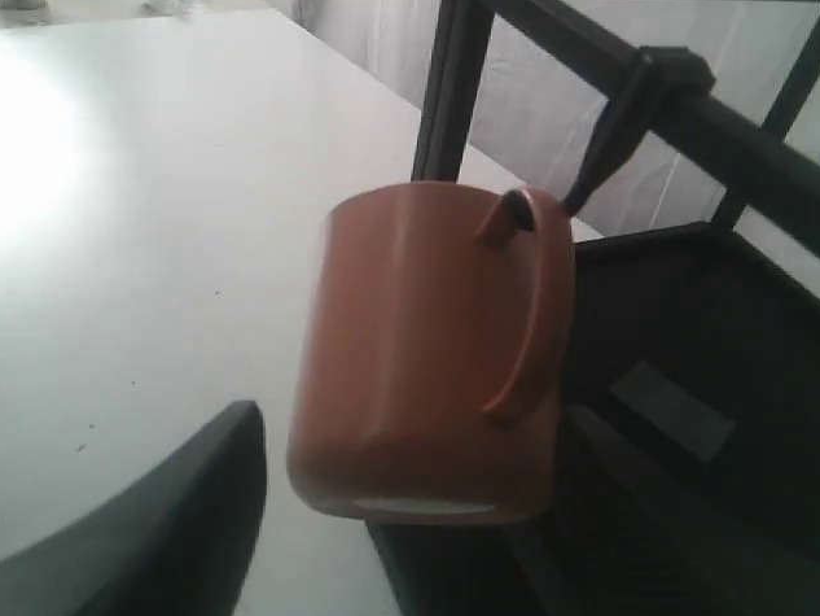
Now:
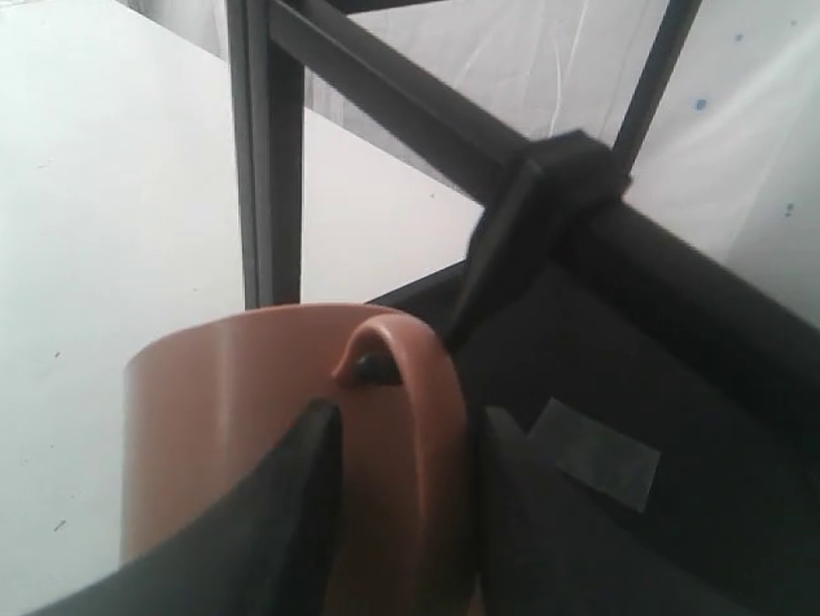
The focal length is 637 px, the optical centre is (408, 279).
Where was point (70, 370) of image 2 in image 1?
[227, 304]
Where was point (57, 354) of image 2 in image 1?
[218, 290]
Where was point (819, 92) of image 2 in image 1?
out of view
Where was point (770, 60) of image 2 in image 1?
out of view
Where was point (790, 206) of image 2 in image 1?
out of view
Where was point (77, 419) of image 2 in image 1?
[228, 343]
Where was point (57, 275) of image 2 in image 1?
[224, 229]
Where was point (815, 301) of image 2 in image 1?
out of view
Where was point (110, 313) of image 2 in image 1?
[263, 266]
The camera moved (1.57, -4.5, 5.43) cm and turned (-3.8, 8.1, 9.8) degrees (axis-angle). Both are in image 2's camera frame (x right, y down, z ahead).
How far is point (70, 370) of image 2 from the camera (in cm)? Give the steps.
Match in image 1: (227, 304)
Lens distortion: small
Corrected for the turn = (227, 304) rotated by (3.8, -8.1, -9.8) degrees = (130, 302)
Disparity in y = 302 - 370 = -68 px
Pixels from centre = 302 - 279 = 23 px
Depth = (focal length * move down - pixels from centre * move ahead) / disparity = (637 * (-4.5) - 23 * 5.43) / (-68) = (-2866.5 - 124.89) / (-68) = -2991.39 / (-68) = 44.0 cm
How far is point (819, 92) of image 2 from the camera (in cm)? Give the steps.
Match in image 1: out of view, so can't triangulate
Estimated depth: about 50.5 cm
